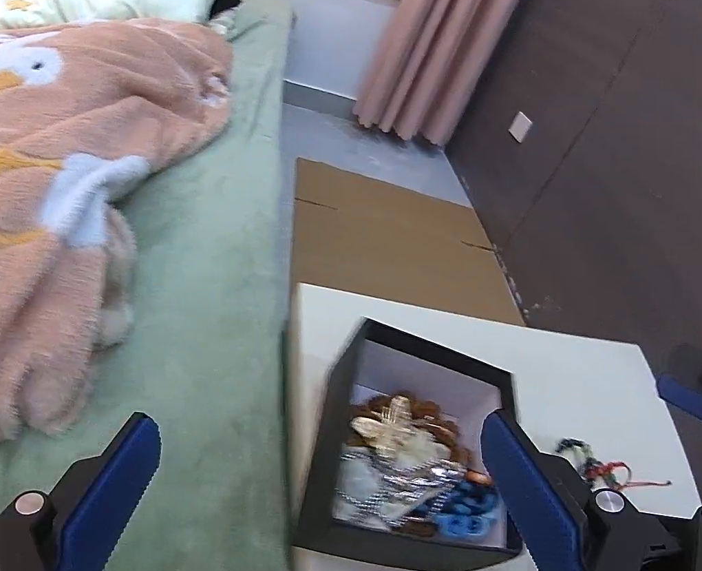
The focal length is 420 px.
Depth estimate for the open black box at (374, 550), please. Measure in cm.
I'd estimate 17.5 centimetres.
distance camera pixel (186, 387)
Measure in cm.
Maybe 23.2 centimetres.
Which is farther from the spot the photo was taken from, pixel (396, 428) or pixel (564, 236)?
Pixel (564, 236) is the more distant one.
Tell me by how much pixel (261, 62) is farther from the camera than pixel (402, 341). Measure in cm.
42.5 centimetres more distance.
